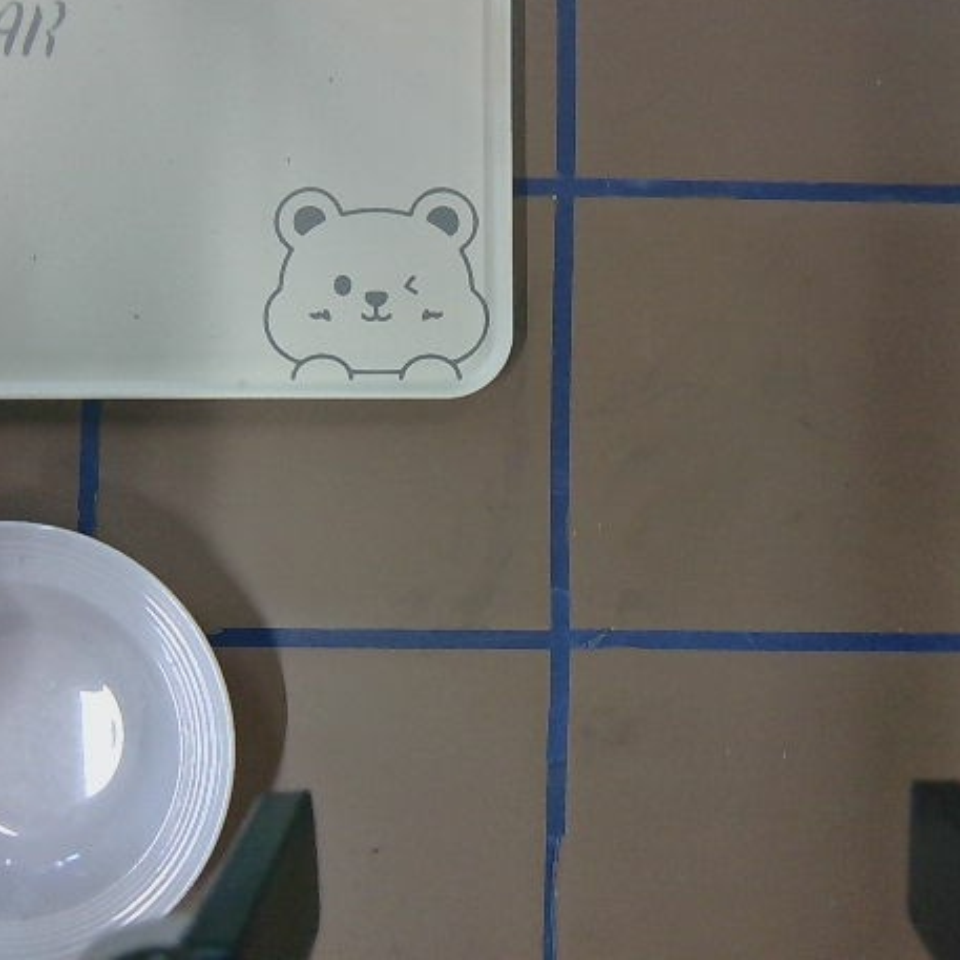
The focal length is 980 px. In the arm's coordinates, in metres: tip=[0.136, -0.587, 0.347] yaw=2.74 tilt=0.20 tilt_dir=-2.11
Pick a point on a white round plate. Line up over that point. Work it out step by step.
White round plate: at (47, 734)
Where the gripper would land: (543, 626)
Offset right in the picture ≈ -0.256 m
Offset up in the picture ≈ -0.048 m
Picture right, in the arm's axes = (cos(yaw), sin(yaw)) = (cos(2.74), sin(2.74)) = (-0.920, 0.391)
Picture up, in the arm's axes = (-sin(yaw), cos(yaw)) = (-0.391, -0.920)
Move = offset right × picture right + offset up × picture up = -0.256 × (-0.920, 0.391) + (-0.048) × (-0.391, -0.920) = (0.254, -0.056) m
New position = tip + move = (0.136, -0.587) + (0.254, -0.056) = (0.390, -0.643) m
Distance to move = √(0.254² + (-0.056)²) = 0.260 m
Lined up before the move (within 0.02 m)? 0.260 ≥ 0.02, so no
